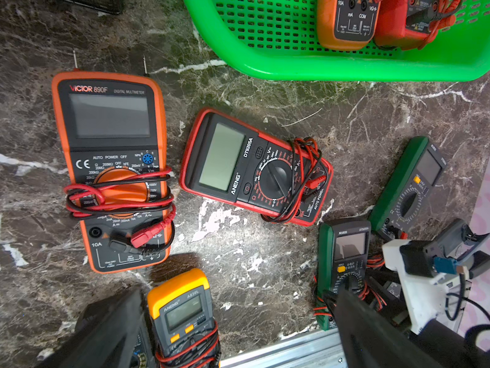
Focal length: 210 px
(1) If you numbered the black multimeter seen at (344, 236) and the yellow ANENG meter from left to right, which would get number 1: the yellow ANENG meter or the black multimeter seen at (344, 236)?
[A] the black multimeter
[B] the yellow ANENG meter
Solution: B
(2) Would the yellow ANENG meter survive a crop that discards everything to the right of the gripper?
[A] yes
[B] no
Solution: A
(3) If someone said the black multimeter seen at (344, 236) is to the right of the orange multimeter seen at (107, 107) in this photo, would they be right?
[A] no
[B] yes
Solution: B
